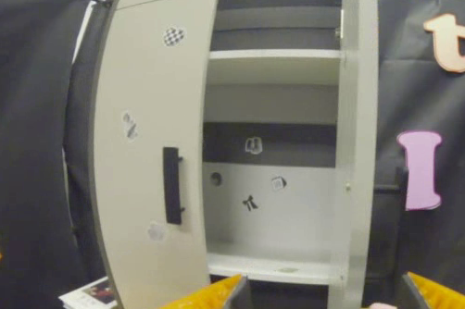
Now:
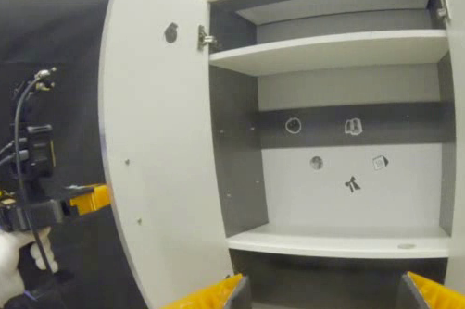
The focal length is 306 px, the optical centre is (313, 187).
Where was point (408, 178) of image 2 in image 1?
[304, 201]
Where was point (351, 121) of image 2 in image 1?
[252, 139]
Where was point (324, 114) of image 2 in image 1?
[226, 130]
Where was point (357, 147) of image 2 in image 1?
[256, 166]
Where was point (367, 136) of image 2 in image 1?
[267, 156]
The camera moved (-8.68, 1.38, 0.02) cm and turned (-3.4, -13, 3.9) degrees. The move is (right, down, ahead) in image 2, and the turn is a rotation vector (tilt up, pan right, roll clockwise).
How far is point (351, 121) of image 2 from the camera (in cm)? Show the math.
In image 1: (252, 139)
Lens distortion: too large to triangulate
Estimated depth ≈ 73.1 cm
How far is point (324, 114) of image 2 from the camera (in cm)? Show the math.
In image 1: (226, 130)
Lens distortion: too large to triangulate
Estimated depth ≈ 74.3 cm
